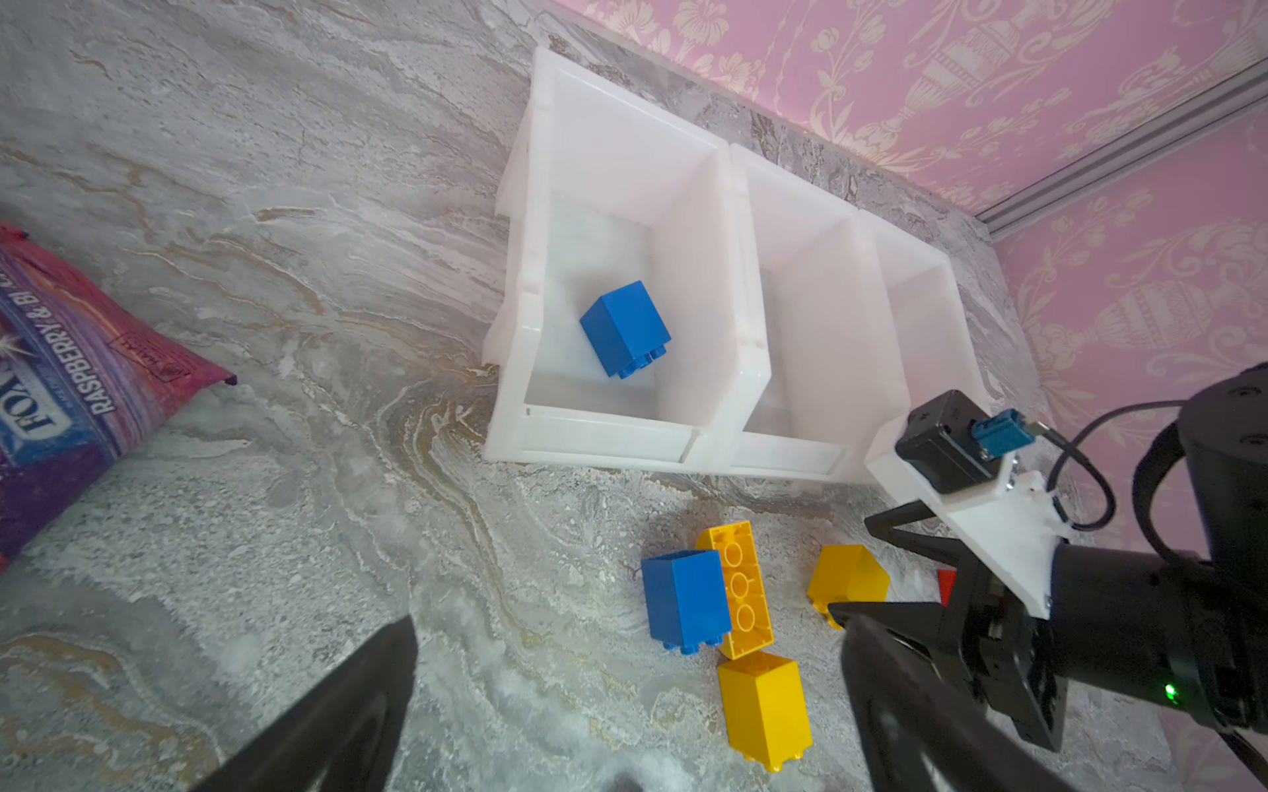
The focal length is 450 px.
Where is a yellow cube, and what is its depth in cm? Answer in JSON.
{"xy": [763, 697], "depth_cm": 23.0}
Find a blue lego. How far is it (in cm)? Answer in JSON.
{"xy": [623, 325], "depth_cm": 24.8}
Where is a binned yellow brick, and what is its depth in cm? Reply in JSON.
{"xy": [750, 636], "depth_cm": 25.2}
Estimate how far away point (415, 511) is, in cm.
20.5
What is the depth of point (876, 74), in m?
0.463
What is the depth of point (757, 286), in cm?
24.3
